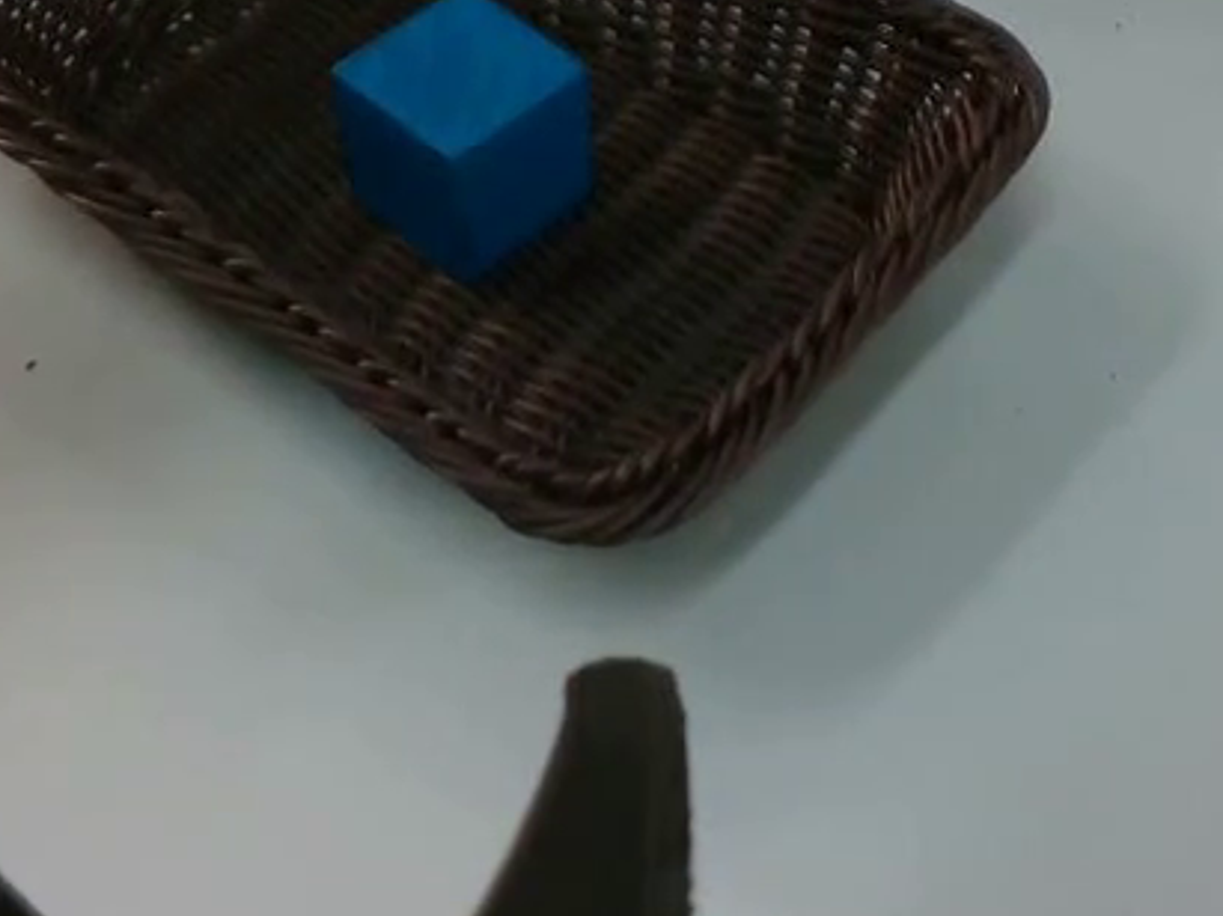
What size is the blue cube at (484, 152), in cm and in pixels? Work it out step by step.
Physical size ≈ 6.9 cm
Opposite edges: (392, 27), (542, 230)
Size in pixels = √((542 − 392)² + (230 − 27)²) = 252 px
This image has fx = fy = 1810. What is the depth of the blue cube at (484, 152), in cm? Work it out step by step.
Distance = focal length × physical size / size in pixels = 1810 × 6.9 / 252 = 49.6 cm
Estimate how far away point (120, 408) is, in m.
0.49
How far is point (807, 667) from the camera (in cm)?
42.6
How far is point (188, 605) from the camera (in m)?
0.45
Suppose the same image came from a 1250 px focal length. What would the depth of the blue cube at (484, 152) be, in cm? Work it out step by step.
Distance = focal length × physical size / size in pixels = 1250 × 6.9 / 252 = 34.2 cm
